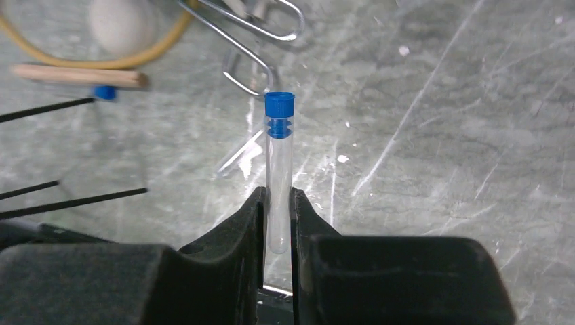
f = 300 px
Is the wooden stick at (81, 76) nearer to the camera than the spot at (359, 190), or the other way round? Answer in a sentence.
Of the spot at (359, 190) and the wooden stick at (81, 76), the one in front from the camera's view is the spot at (359, 190).
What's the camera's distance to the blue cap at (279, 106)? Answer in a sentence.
In this image, the depth of the blue cap at (279, 106) is roughly 122 mm.
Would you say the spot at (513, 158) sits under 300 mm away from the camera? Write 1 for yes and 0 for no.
1
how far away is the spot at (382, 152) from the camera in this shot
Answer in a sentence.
Relative to the camera, the spot at (382, 152) sits at a depth of 237 mm.
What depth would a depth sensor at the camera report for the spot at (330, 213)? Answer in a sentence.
The depth of the spot at (330, 213) is 257 mm.
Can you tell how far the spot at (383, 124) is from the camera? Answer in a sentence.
The z-distance from the camera to the spot at (383, 124) is 233 mm.
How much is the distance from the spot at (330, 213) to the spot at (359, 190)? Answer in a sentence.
The distance of the spot at (330, 213) from the spot at (359, 190) is about 32 mm.
